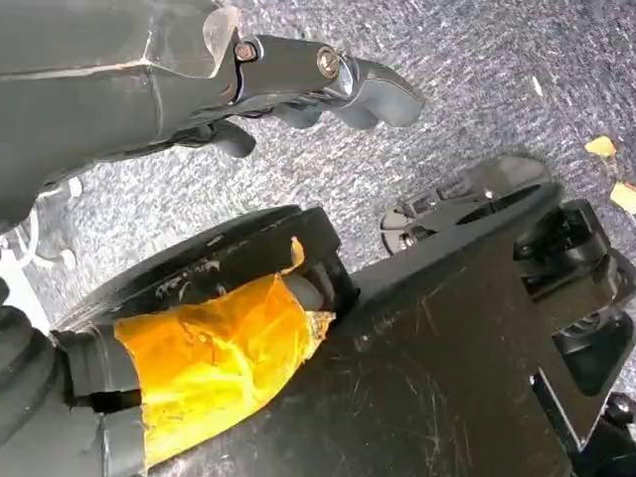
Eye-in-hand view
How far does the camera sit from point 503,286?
around 119 mm

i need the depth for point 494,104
around 321 mm

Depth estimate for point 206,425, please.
around 77 mm

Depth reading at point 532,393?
around 113 mm

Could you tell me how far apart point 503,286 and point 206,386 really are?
around 85 mm

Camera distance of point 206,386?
around 76 mm

